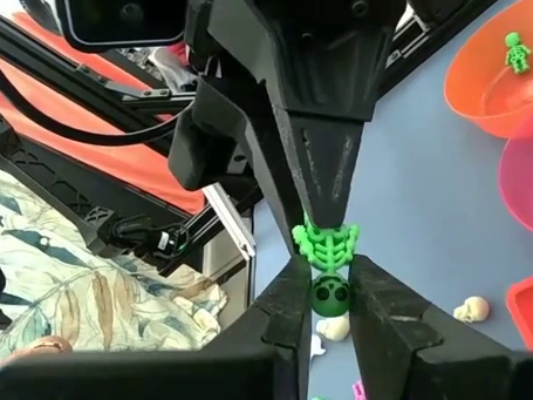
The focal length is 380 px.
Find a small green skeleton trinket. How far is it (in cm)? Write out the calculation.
Pixel: (519, 52)
Edges: (517, 33), (519, 72)
Apparent size = √((519 - 517)² + (72 - 33)²) = 39 px
Real size ≈ 3.4 cm
Depth = focal length × real size / apparent size = 380 × 3.4 / 39 = 33.1 cm
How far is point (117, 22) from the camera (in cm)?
14.3
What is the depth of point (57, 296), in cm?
175.5
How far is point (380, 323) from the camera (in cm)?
7.6
